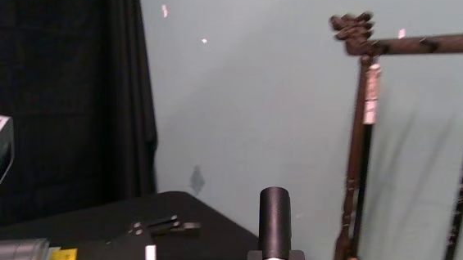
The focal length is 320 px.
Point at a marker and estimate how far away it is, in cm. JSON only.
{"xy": [274, 207], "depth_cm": 17.2}
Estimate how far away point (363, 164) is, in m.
0.297
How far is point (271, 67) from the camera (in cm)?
54.7
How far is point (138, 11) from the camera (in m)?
0.840
